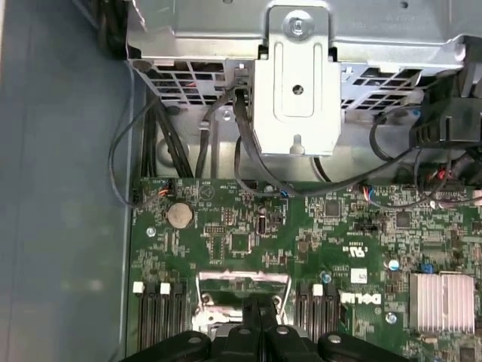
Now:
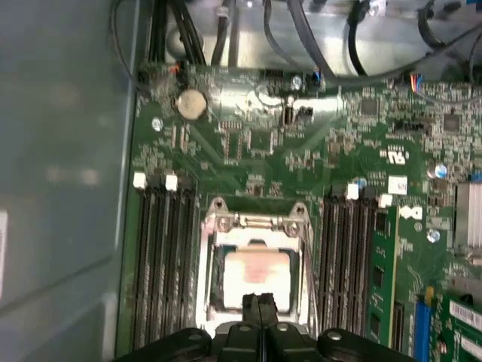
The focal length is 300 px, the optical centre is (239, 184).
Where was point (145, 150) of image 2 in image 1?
[142, 254]
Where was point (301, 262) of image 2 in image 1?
hidden
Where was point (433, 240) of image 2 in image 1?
[391, 321]
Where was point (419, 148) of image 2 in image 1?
[376, 242]
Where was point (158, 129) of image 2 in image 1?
[152, 236]
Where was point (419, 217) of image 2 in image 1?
[379, 302]
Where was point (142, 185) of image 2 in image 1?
[140, 291]
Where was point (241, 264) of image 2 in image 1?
hidden
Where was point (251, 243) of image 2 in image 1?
hidden
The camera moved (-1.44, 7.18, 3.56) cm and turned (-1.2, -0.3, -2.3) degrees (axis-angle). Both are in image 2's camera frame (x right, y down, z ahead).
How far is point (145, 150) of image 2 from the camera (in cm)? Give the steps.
Same point in image 1: (142, 254)
Lens distortion: small
Without the rotation = (142, 254) rotated by (1.2, 0.3, 2.3) degrees = (142, 243)
Disparity in y = 243 - 150 = 93 px
Pixels from centre = 243 - 184 = 59 px
Depth = (focal length * move down - pixels from centre * move ahead) / disparity = (300 * 7.18 - 59 * 3.56) / 93 = (2154 - 210.04) / 93 = 1943.96 / 93 = 20.9 cm
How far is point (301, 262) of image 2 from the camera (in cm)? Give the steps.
Same point in image 1: hidden, so can't triangulate
Depth by eye: about 20.0 cm
